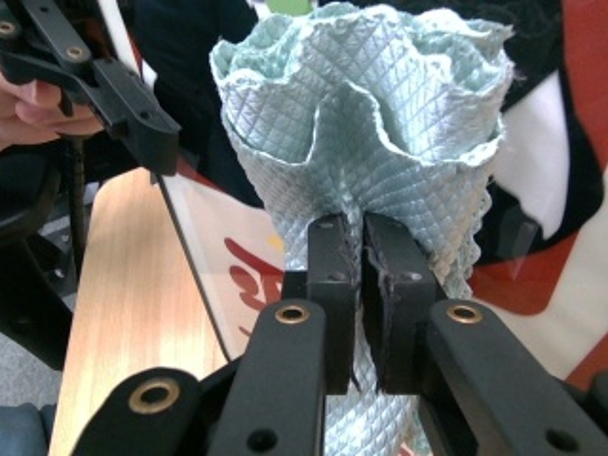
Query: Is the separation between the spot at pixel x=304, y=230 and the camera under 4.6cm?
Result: No
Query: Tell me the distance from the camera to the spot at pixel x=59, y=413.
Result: 29.3cm
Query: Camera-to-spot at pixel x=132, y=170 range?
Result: 44.3cm
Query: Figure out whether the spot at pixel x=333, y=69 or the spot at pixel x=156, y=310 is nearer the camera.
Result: The spot at pixel x=333, y=69
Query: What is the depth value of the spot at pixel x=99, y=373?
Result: 30.3cm
